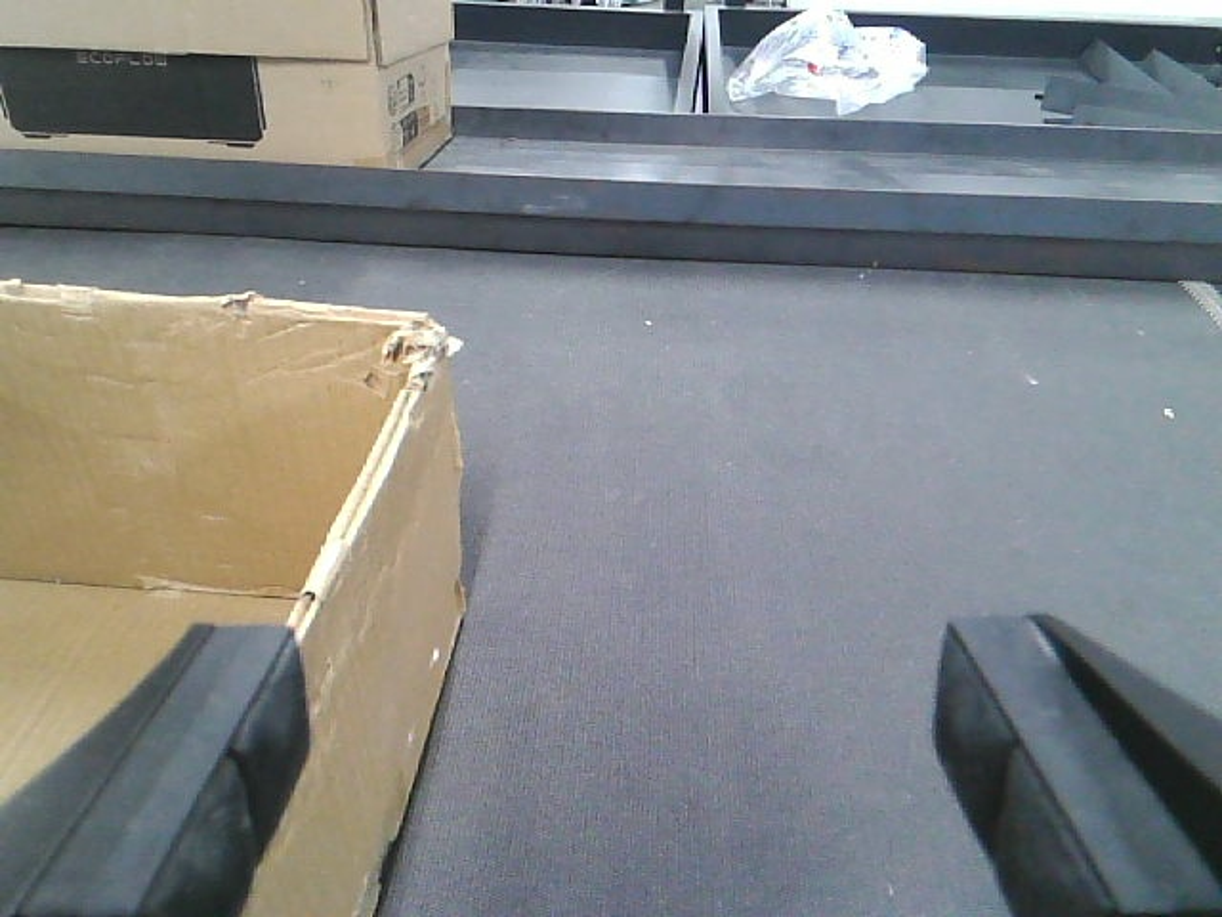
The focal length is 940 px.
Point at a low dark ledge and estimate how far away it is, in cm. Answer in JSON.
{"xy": [766, 199], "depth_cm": 87.3}
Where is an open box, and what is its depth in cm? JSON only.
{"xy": [193, 459], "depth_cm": 43.8}
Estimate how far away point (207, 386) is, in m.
0.413
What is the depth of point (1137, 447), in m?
0.673
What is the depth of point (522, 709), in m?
0.480
